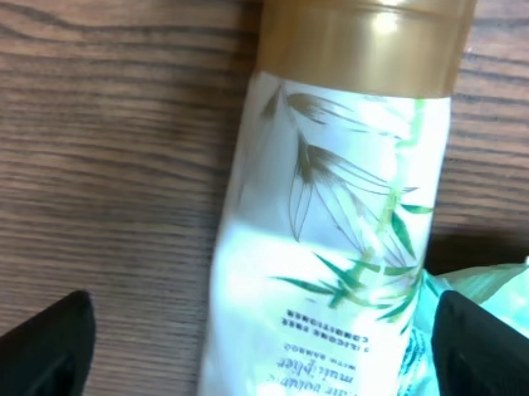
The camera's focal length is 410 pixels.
How far must the jaws travel forward to reach the level of the gold cap at (x=370, y=14)? No need to be exact. -> 2 cm
Checking alignment with the gold cap at (x=370, y=14): does the arm go left or right? -> right
up or down in the cam view to aim at the gold cap at (x=370, y=14) -> up
